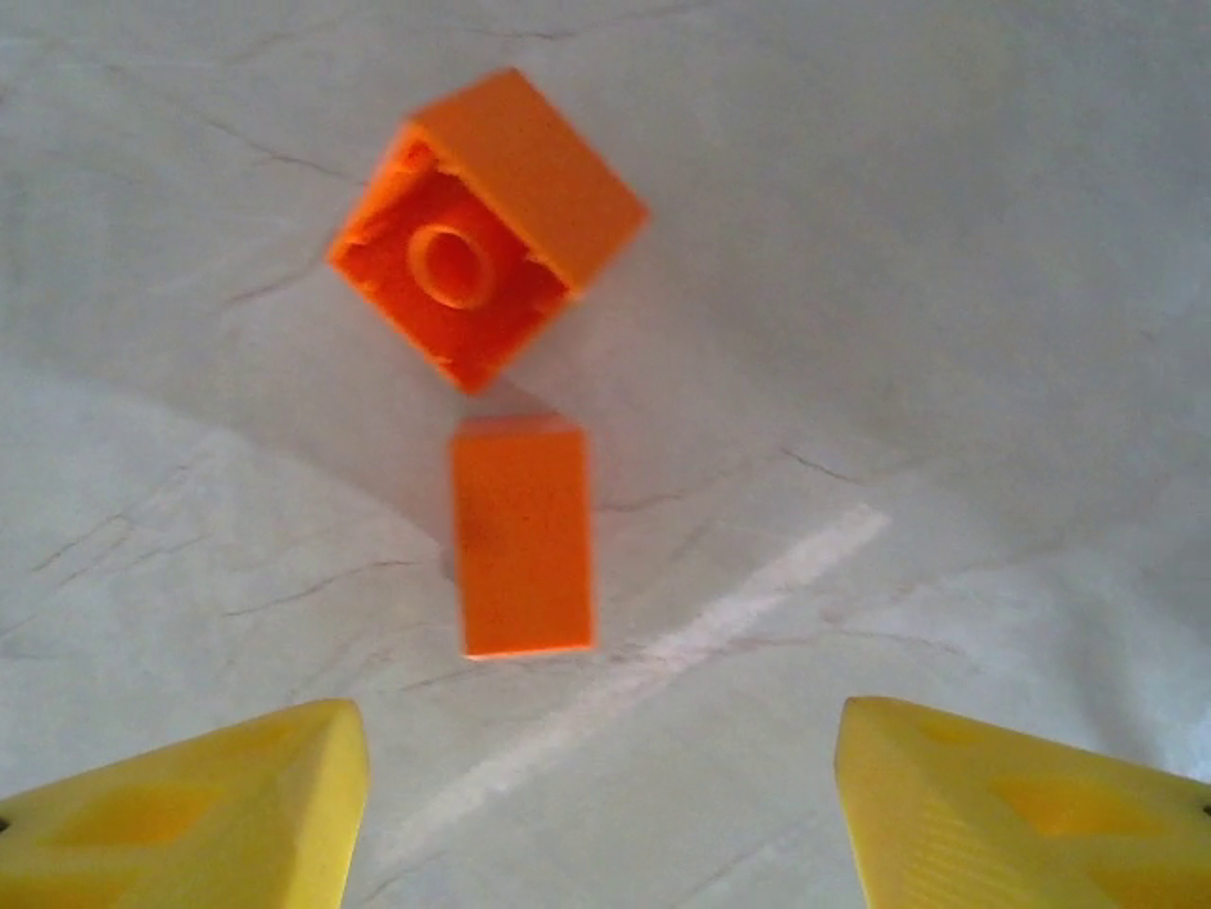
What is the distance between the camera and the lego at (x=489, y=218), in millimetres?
About 106 millimetres from the camera.
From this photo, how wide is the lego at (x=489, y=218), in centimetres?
My estimate is 4 centimetres.
